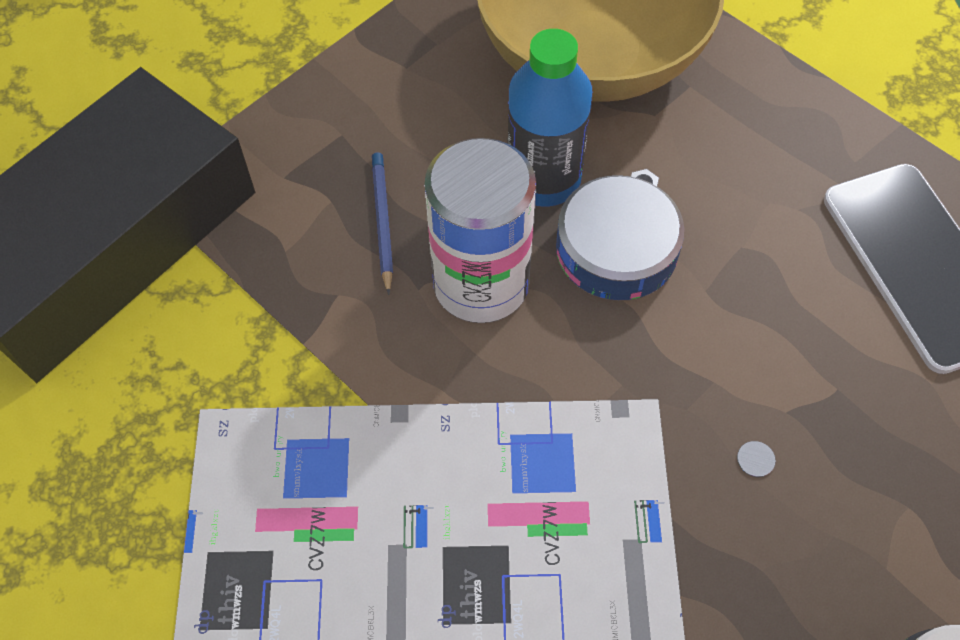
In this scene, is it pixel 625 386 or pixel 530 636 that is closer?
pixel 530 636

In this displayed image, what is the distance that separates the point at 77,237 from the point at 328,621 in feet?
0.948

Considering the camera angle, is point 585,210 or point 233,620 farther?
point 585,210

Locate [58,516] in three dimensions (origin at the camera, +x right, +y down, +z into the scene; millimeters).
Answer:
(-260, 121, 663)

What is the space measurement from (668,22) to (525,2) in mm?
113

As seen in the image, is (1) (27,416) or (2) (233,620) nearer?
(2) (233,620)

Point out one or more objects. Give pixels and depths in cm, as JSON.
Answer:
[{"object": "pencil", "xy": [382, 219], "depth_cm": 75.7}, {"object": "phone", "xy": [907, 255], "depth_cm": 73.9}]

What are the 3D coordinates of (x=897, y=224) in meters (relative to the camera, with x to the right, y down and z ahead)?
(0.292, -0.067, 0.752)

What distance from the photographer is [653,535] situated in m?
0.653

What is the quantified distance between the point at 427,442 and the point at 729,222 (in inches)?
10.60

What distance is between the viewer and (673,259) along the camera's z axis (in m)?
0.712

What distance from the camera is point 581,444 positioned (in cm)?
68.2

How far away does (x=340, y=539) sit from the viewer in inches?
25.72

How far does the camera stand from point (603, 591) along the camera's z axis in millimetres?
637

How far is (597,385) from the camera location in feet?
2.304

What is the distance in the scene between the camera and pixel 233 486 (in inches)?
26.39

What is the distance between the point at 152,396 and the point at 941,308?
0.527 metres

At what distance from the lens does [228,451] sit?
0.681 metres
